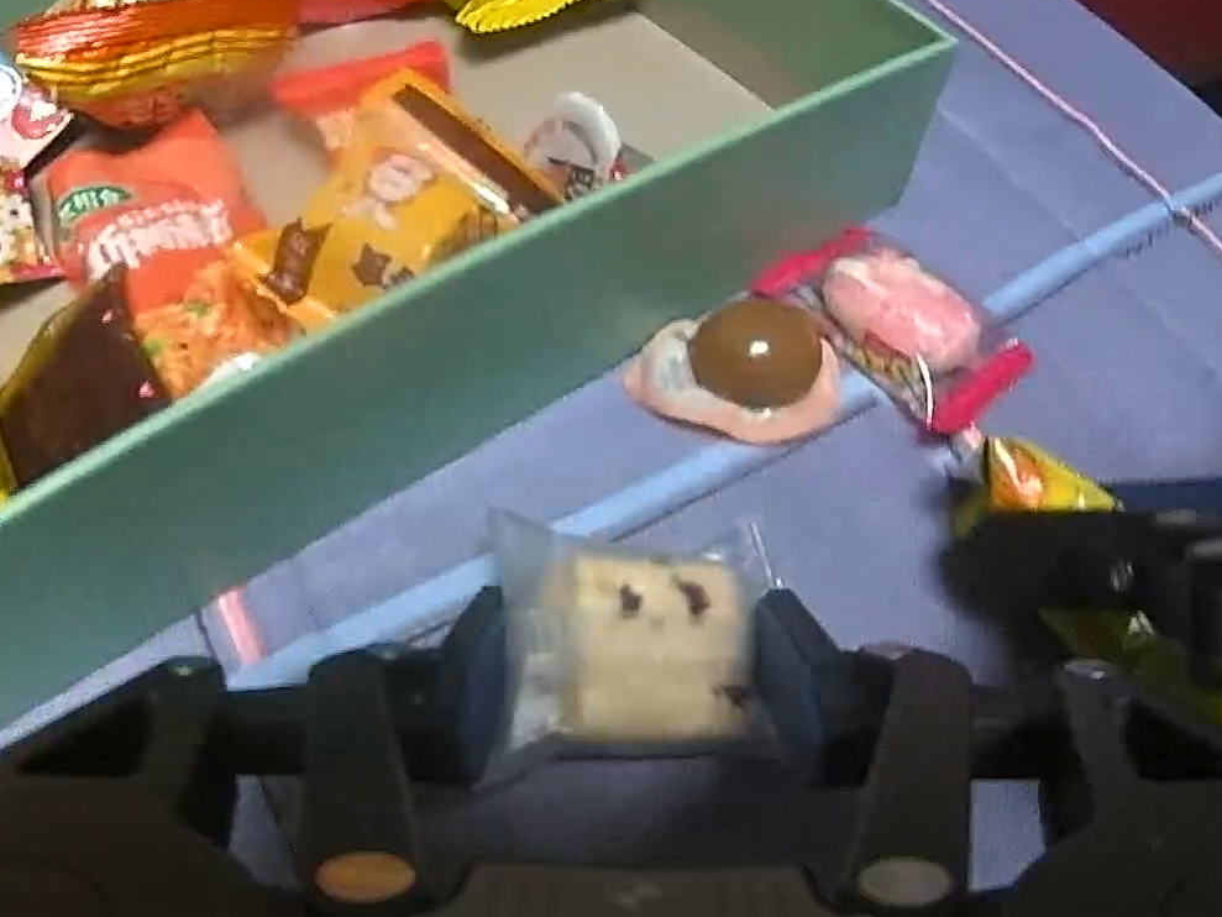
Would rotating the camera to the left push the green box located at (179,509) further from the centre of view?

no

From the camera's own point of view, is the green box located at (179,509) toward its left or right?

left

